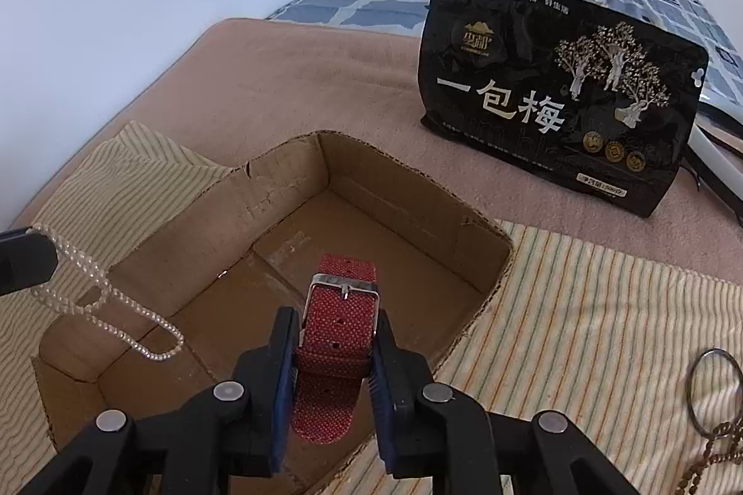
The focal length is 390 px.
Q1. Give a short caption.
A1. Gripper holding a red strap

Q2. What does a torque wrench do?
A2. It tightens a bolt or nut to a set torque.

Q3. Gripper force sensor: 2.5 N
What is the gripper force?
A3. The gripper force is 2.5 N.

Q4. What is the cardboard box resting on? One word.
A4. Cloth

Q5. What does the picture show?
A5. A black gripper holds a red buckled strap above an open cardboard box, with a pearl-like strand, a black bag and striped cloth around it.

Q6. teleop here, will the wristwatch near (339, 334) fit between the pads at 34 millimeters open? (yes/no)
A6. yes

